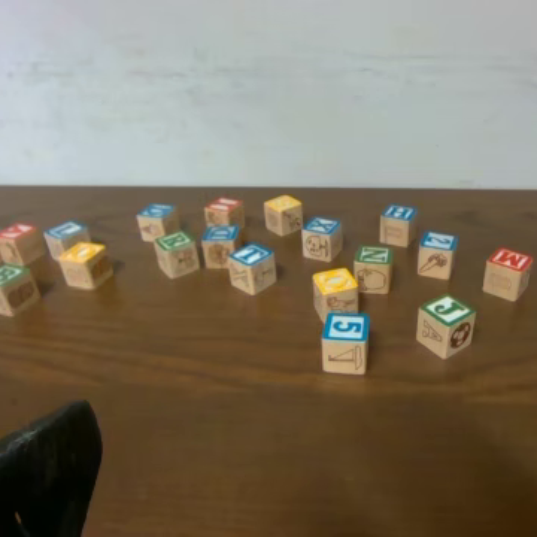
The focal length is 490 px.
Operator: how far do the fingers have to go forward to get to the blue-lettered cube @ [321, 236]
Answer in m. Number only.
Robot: 0.353
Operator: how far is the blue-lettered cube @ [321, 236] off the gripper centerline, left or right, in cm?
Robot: left 1.6
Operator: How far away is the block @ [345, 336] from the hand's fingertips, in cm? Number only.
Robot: 23.2
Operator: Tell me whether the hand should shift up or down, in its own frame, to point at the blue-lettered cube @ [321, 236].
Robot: down
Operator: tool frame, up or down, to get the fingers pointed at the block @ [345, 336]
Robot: down
